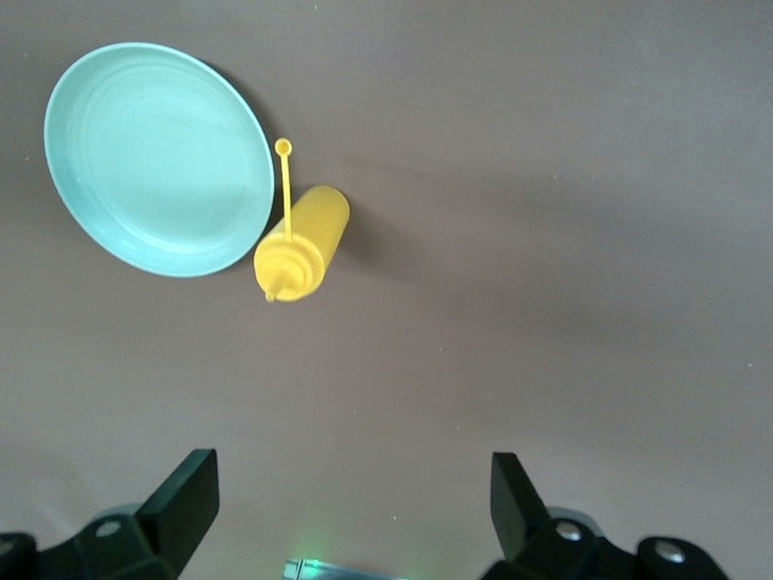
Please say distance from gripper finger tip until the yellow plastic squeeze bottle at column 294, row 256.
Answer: It's 169 mm.
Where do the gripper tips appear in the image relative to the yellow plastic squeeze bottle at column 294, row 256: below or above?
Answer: In the image, the gripper tips are below the yellow plastic squeeze bottle at column 294, row 256.
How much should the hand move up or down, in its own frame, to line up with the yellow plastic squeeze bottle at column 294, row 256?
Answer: You'd move 66 mm up.
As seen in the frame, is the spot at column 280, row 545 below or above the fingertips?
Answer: In the frame, the spot at column 280, row 545 is below the fingertips.
